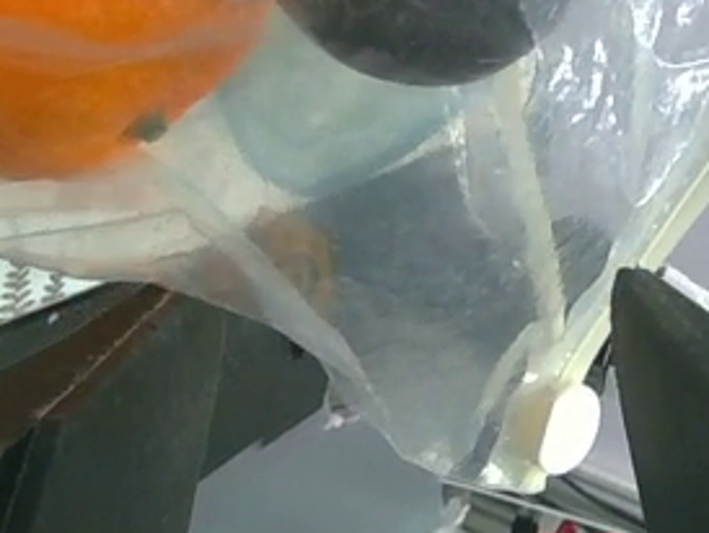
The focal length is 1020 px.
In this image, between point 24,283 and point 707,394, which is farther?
point 24,283

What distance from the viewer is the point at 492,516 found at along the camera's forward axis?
1062 millimetres

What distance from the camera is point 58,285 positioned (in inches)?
13.69

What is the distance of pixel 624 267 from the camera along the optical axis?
0.135 m

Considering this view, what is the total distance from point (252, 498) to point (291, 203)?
0.453 m

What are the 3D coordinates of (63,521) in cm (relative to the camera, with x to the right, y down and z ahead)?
(-2.4, 2.1, 8.8)

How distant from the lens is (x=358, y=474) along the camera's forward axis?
2.267ft

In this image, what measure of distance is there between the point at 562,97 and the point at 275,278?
43 millimetres

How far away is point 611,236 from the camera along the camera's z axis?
12.5cm

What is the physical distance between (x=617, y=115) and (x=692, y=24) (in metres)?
0.013

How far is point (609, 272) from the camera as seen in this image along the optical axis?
0.427 ft

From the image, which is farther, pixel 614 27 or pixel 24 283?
pixel 24 283

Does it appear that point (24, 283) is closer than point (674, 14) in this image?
No

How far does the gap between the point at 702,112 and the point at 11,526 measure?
0.086 m

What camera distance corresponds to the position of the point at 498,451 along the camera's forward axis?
0.461 ft

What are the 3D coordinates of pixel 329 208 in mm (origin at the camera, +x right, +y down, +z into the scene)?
(-3, -7, 117)

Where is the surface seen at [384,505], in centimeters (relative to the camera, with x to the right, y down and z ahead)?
(2.3, 17.3, 76.4)

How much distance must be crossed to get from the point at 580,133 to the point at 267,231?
0.038m

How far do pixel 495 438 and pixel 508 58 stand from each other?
0.059m

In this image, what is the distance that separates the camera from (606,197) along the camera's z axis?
0.397 feet

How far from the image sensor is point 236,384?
486mm
